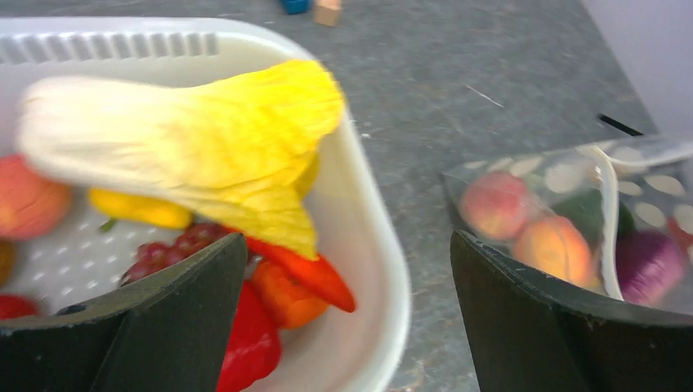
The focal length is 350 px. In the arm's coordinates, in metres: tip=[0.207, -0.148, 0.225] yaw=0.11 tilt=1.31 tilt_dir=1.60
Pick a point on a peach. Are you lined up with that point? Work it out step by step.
Peach: pixel (34, 199)
Going straight down, the gripper lands at: (293, 296)
Offset right in the picture ≈ -0.199 m
Offset up in the picture ≈ 0.065 m
Picture right, in the arm's axes = (cos(yaw), sin(yaw)) = (cos(0.11), sin(0.11)) = (0.994, 0.110)
Picture up, in the arm's axes = (-sin(yaw), cos(yaw)) = (-0.110, 0.994)
Move = offset right * picture right + offset up * picture up = -0.199 * (0.994, 0.110) + 0.065 * (-0.110, 0.994) = (-0.205, 0.043) m
Target = tip + move = (0.207, -0.148) + (-0.205, 0.043) = (0.002, -0.105) m
Length of the move = sqrt((-0.205)^2 + 0.043^2) = 0.209 m
Lined up (within 0.02 m)? 0.209 >= 0.02, so no
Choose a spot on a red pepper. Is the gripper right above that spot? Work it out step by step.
Red pepper: pixel (253, 347)
Going straight down, the gripper lands at: (293, 296)
Offset right in the picture ≈ -0.028 m
Offset up in the picture ≈ -0.039 m
Picture right, in the arm's axes = (cos(yaw), sin(yaw)) = (cos(0.11), sin(0.11)) = (0.994, 0.110)
Picture up, in the arm's axes = (-sin(yaw), cos(yaw)) = (-0.110, 0.994)
Move = offset right * picture right + offset up * picture up = -0.028 * (0.994, 0.110) + (-0.039) * (-0.110, 0.994) = (-0.024, -0.042) m
Target = tip + move = (0.207, -0.148) + (-0.024, -0.042) = (0.183, -0.190) m
Length of the move = sqrt((-0.024)^2 + (-0.042)^2) = 0.048 m
Lined up (within 0.02 m)? 0.048 >= 0.02, so no
